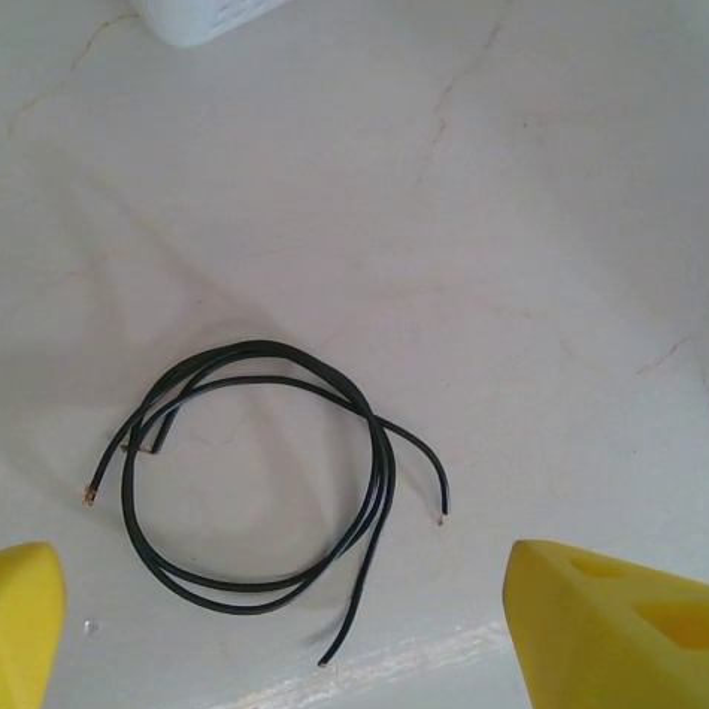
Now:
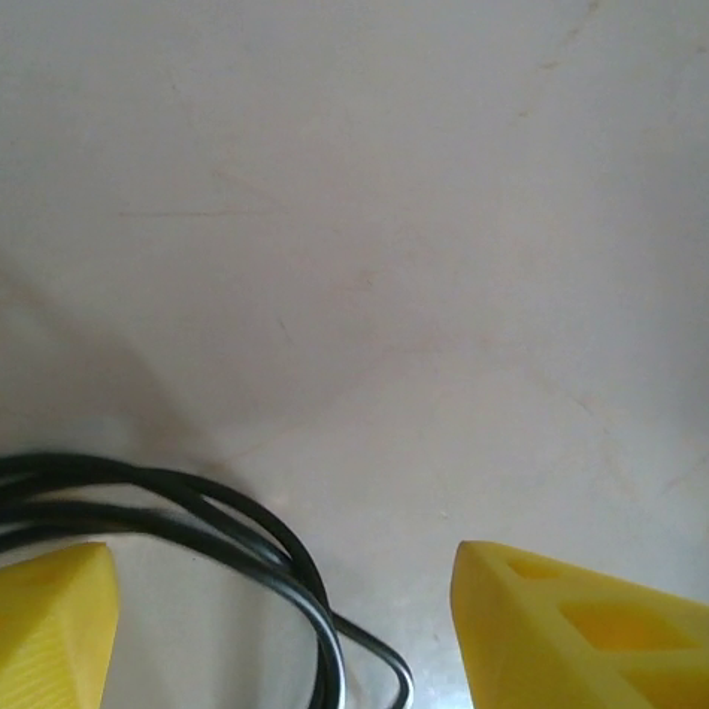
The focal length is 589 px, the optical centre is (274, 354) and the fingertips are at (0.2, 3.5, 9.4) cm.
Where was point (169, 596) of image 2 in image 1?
[297, 414]
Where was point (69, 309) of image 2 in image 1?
[235, 294]
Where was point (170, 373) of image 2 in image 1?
[279, 314]
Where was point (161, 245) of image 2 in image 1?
[265, 265]
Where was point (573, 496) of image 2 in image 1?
[549, 373]
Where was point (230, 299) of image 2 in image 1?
[297, 282]
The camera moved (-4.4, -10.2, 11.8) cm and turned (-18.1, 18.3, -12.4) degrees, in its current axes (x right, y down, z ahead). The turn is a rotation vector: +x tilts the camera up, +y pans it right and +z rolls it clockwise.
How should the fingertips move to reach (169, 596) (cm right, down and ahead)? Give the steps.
Match in image 1: (297, 414)
Lens distortion: small
Corrected for the turn = (297, 414) rotated by (18.1, -18.3, 12.4) degrees = (110, 206)
Disparity in y = 206 - 596 = -390 px
Pixels from centre = 206 - 354 = -148 px
Depth = (focal length * move down - pixels from centre * move ahead) / disparity = (589 * (-10.2) - (-148) * 11.8) / (-390) = (-6007.8 - (-1746.4)) / (-390) = -4261.4 / (-390) = 10.9 cm
Right of the camera = (x - centre x) * depth / focal length = (169 - 274) * 10.9 / 589 = -1.9 cm
Down from the camera = (y - centre y) * depth / focal length = (596 - 354) * 10.9 / 589 = 4.5 cm
Offset = (right, down, depth) - fingertips = (-1.9, 4.5, 10.9) - (0.2, 3.5, 9.4) = (-2.1, 1.0, 1.5) cm
If I closed now, would that point be between the fingertips? maybe
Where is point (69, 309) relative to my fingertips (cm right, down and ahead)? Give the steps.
Match in image 1: (235, 294)
Lens distortion: small
Corrected for the turn = (235, 294) rotated by (18.1, -18.3, 12.4) degrees = (61, 48)
Disparity in y = 48 - 309 = -261 px
Pixels from centre = 48 - 354 = -306 px
Depth = (focal length * move down - pixels from centre * move ahead) / disparity = (589 * (-10.2) - (-306) * 11.8) / (-261) = (-6007.8 - (-3610.8)) / (-261) = -2397 / (-261) = 9.2 cm
Right of the camera = (x - centre x) * depth / focal length = (69 - 274) * 9.2 / 589 = -3.2 cm
Down from the camera = (y - centre y) * depth / focal length = (309 - 354) * 9.2 / 589 = -0.7 cm
Offset = (right, down, depth) - fingertips = (-3.2, -0.7, 9.2) - (0.2, 3.5, 9.4) = (-3.4, -4.2, -0.2) cm
If I closed now, would that point be between the fingertips? no
